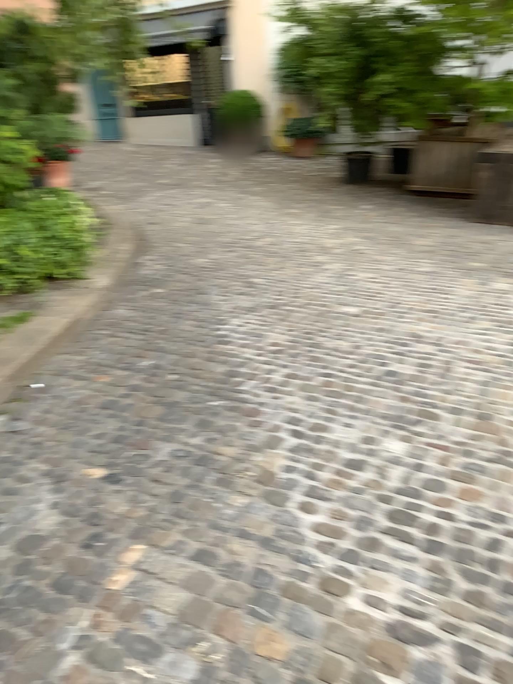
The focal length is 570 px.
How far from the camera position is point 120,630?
5.65 feet

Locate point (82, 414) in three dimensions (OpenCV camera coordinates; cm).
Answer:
(-91, 39, 296)

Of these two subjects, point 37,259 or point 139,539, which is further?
point 37,259

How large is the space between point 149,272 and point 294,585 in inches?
140

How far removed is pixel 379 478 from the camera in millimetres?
2332

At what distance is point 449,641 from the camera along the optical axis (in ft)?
5.39

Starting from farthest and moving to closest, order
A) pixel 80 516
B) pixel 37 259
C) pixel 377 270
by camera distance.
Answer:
pixel 377 270 → pixel 37 259 → pixel 80 516

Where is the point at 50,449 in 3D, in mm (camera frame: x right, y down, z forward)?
(-976, 514, 2693)

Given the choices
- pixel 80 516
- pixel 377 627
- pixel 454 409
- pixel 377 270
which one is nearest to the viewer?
pixel 377 627

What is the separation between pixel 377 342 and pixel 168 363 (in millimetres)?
1280

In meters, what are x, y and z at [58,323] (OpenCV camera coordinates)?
(-1.35, -0.11, 3.89)

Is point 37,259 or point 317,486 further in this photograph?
point 37,259

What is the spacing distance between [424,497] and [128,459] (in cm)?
128

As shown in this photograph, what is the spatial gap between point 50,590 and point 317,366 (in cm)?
184

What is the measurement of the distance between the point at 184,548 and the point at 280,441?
741 millimetres

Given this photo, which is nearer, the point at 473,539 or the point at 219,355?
the point at 473,539

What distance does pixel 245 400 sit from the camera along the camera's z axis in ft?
9.68

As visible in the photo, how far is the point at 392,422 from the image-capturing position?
2.70 meters

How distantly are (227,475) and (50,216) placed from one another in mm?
2951

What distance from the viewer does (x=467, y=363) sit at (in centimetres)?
323

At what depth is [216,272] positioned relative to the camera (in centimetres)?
487

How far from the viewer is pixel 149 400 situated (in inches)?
119

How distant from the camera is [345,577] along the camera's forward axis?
1873 millimetres
